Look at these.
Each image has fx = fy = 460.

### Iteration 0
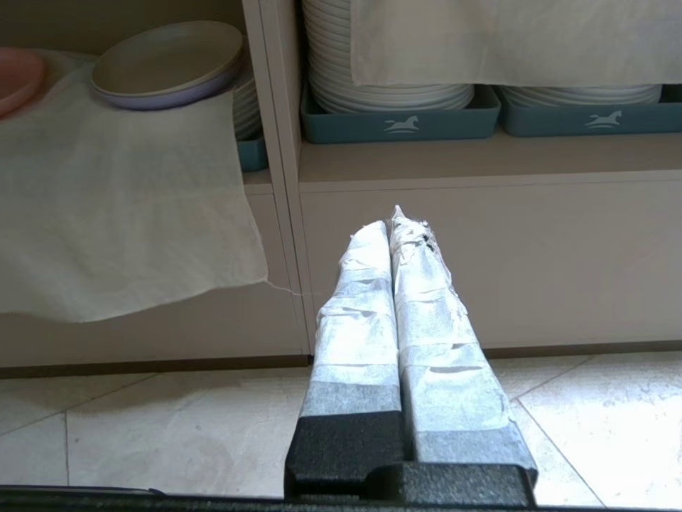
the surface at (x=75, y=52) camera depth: 69.4 centimetres

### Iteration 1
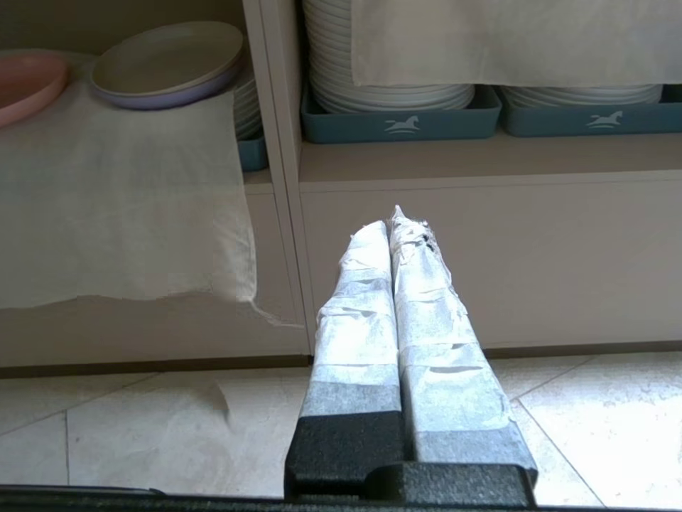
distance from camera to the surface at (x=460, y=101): 58.5 centimetres
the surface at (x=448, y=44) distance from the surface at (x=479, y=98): 9.8 centimetres
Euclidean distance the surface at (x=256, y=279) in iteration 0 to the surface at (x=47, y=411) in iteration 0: 48.4 centimetres
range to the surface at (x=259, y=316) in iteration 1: 71.7 centimetres
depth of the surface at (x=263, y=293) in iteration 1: 67.9 centimetres
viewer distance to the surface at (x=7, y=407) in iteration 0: 79.7 centimetres
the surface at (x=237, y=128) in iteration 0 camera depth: 54.8 centimetres
